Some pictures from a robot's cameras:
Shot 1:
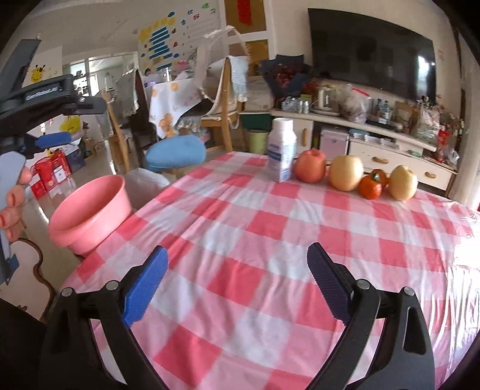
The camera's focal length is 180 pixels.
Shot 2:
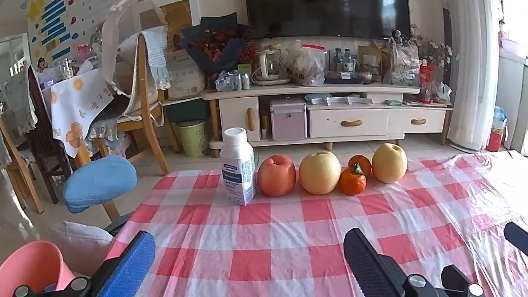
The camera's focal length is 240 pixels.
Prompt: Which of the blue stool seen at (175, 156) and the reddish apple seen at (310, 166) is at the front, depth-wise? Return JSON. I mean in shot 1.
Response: {"estimate": "reddish apple"}

